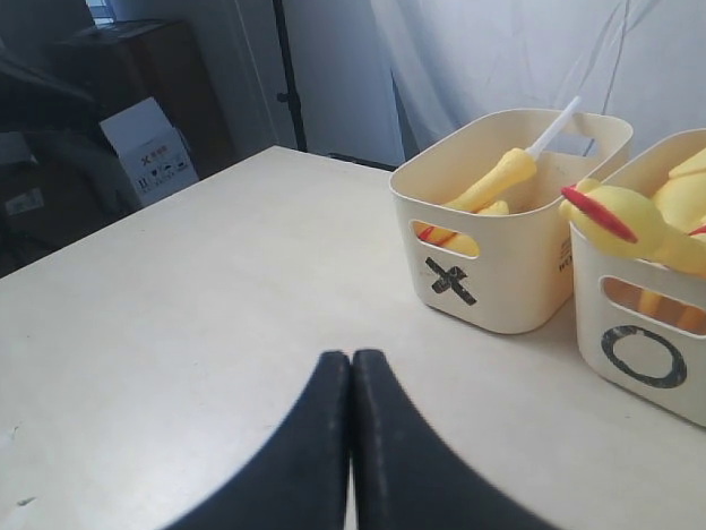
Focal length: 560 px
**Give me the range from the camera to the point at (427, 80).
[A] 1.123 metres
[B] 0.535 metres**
[A]

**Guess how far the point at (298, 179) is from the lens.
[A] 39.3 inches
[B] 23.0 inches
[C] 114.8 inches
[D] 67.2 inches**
[A]

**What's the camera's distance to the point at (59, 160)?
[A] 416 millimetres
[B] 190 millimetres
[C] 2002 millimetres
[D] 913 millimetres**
[C]

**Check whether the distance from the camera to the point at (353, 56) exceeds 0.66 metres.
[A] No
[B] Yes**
[B]

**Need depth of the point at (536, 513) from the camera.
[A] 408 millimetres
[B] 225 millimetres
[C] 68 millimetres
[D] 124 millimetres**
[A]

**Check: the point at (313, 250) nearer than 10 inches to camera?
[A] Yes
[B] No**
[B]

